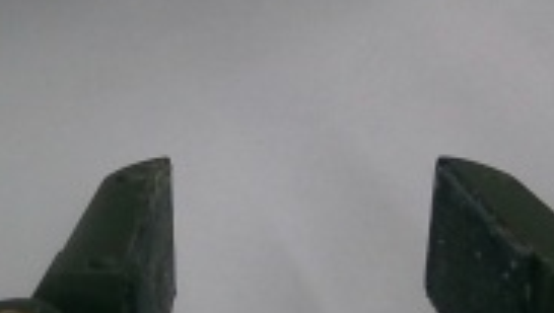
> Estimate how far from the lens the spot at pixel x=515, y=95 is.
[A] 20cm [B] 40cm
[A] 20cm
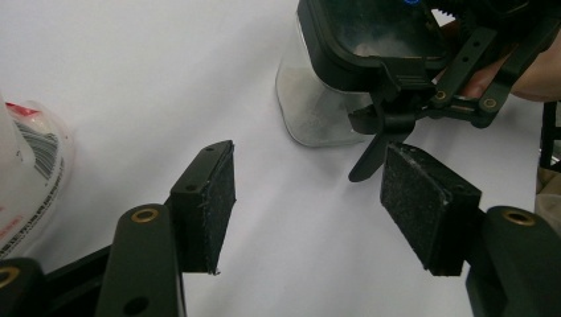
> Estimate how far from the lens the spot at pixel x=533, y=147 is.
[A] 26cm [B] 54cm [C] 13cm
[A] 26cm
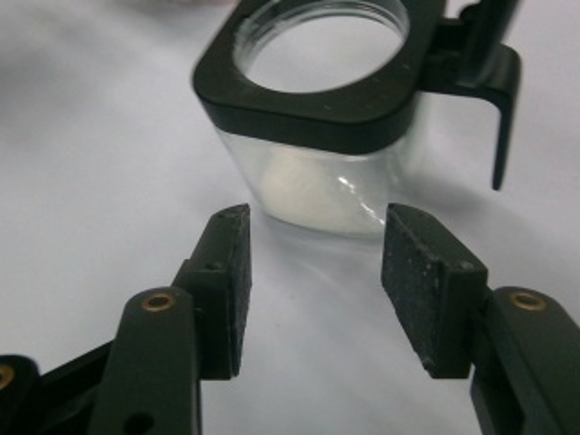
> Estimate how far from the lens the spot at pixel x=425, y=140 is.
[A] 39cm [B] 19cm
[B] 19cm
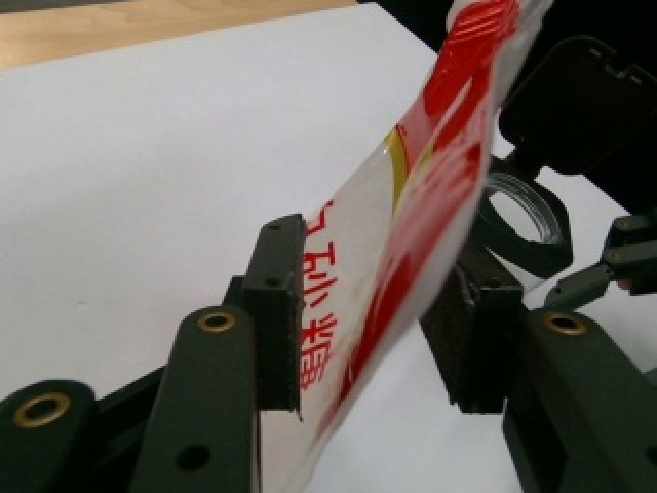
> Estimate how far from the lens the spot at pixel x=120, y=97 is.
[A] 30cm [B] 10cm [C] 17cm [D] 6cm
[A] 30cm
